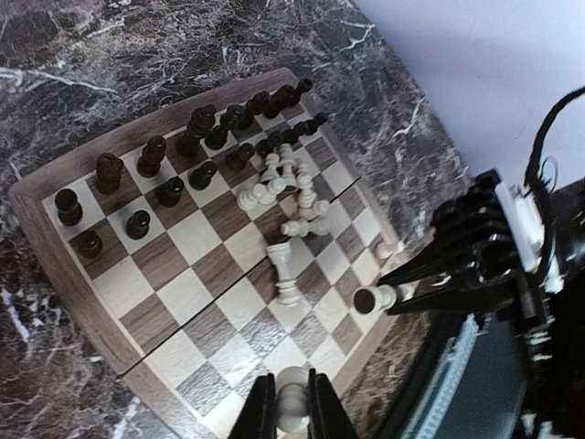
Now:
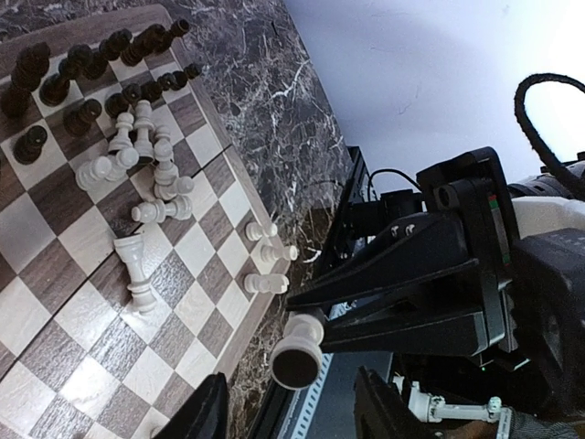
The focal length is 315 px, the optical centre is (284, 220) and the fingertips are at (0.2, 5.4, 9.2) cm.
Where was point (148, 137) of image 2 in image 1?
[291, 171]
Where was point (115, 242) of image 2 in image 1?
[268, 248]
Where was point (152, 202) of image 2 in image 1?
[297, 220]
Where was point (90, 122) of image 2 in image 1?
[246, 160]
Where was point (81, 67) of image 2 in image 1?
[237, 120]
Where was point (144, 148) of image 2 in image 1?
[289, 179]
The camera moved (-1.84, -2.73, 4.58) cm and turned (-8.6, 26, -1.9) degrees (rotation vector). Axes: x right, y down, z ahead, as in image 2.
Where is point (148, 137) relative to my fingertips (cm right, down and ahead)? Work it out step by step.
Match in image 1: (291, 171)
Lens distortion: too large to triangulate
Estimated depth ~ 18.4 cm
Right of the camera ~ -8.7 cm
Down from the camera ~ -5.3 cm
Offset = (right, down, depth) - fingertips = (-8.7, -5.3, 18.4) - (0.2, 5.4, 9.2) = (-8.9, -10.7, 9.2) cm
Between the fingers? no
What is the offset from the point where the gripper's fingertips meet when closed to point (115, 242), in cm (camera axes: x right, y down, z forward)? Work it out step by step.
Match in image 1: (268, 248)
Lens distortion: large, but it has little effect on this depth
Without the rotation = (268, 248) rotated by (8.6, -26, 1.9) degrees = (110, 197)
Parallax in y = 197 - 242 = -45 px
Pixels from centre = 197 - 220 = -23 px
Depth = (focal length * move down - pixels from centre * move ahead) / parallax = (315 * (-2.73) - (-23) * 4.58) / (-45) = (-859.95 - (-105.34)) / (-45) = -754.61 / (-45) = 16.8 cm
Right of the camera ~ -10.0 cm
Down from the camera ~ 1.3 cm
Offset = (right, down, depth) - fingertips = (-10.0, 1.3, 16.8) - (0.2, 5.4, 9.2) = (-10.2, -4.1, 7.6) cm
Between the fingers? no
